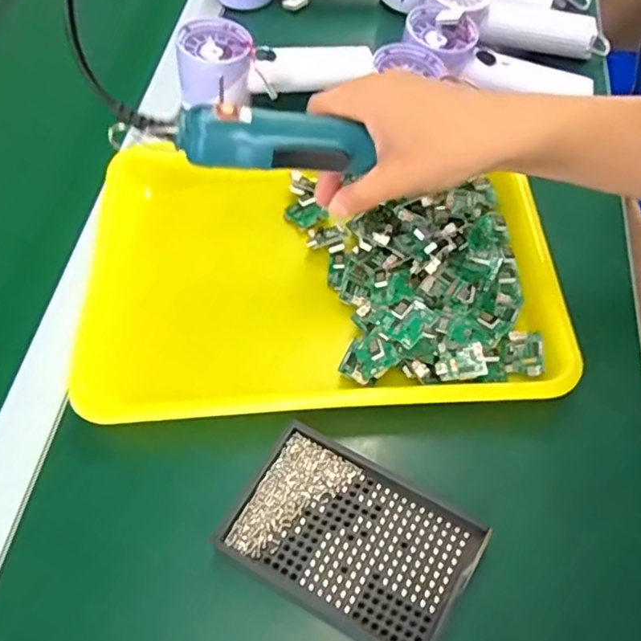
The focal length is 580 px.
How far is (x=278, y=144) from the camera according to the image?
0.36m

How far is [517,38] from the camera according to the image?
58.0 cm

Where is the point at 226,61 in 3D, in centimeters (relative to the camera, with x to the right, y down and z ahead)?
(-7.8, -21.5, 51.4)

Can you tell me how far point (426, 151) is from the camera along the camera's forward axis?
1.193ft

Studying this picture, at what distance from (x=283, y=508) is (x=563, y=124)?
280 mm

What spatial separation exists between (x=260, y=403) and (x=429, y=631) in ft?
0.54

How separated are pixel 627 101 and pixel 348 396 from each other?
0.783ft

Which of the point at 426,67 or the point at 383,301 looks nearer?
the point at 383,301

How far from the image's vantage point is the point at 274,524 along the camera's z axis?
13.25 inches

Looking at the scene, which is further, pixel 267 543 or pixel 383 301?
pixel 383 301

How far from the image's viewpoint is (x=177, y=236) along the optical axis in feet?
1.51

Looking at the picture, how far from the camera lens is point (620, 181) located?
357 mm

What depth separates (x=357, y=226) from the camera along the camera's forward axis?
0.46 m

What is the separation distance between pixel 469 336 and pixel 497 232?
106mm

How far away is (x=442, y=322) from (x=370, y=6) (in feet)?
1.39

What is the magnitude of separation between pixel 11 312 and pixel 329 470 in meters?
0.92

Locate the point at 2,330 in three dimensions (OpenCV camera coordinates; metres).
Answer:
(-0.562, 0.021, 1.062)

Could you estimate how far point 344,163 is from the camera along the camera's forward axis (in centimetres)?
37.7

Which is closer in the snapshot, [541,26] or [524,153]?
[524,153]

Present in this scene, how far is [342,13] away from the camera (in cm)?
65.4

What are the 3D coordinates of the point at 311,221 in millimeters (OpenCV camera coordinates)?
(-6, -78, 474)

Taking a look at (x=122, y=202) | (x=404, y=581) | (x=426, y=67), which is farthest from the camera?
(x=426, y=67)

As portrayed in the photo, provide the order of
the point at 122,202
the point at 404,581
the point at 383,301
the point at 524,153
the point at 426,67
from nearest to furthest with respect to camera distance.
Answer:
the point at 404,581 < the point at 524,153 < the point at 383,301 < the point at 122,202 < the point at 426,67
